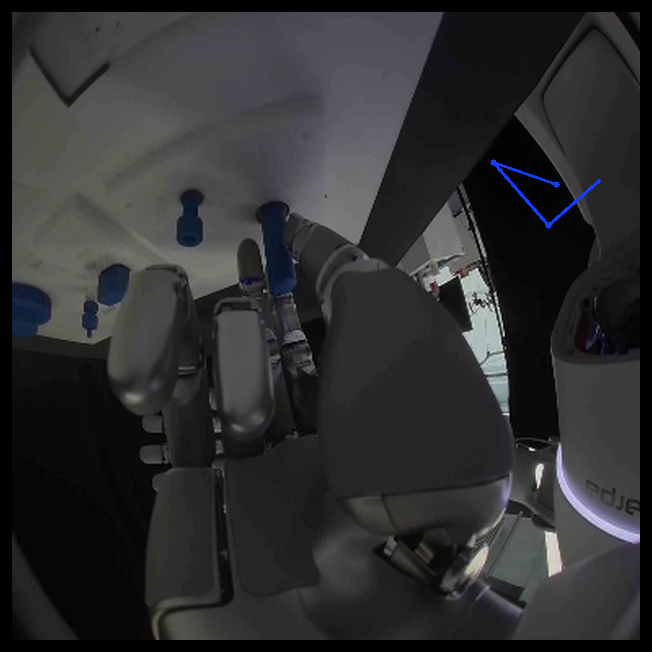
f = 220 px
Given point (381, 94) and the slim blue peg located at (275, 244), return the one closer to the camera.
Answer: Point (381, 94).
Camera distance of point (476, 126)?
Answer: About 11.2 centimeters.
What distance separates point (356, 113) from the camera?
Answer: About 8.8 centimeters.
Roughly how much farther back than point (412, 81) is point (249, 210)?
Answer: About 5.0 centimeters.
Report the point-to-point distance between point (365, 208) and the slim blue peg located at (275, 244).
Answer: About 9.4 centimeters.
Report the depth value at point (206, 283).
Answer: About 20.0 centimeters.
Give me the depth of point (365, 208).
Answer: About 17.8 centimeters.
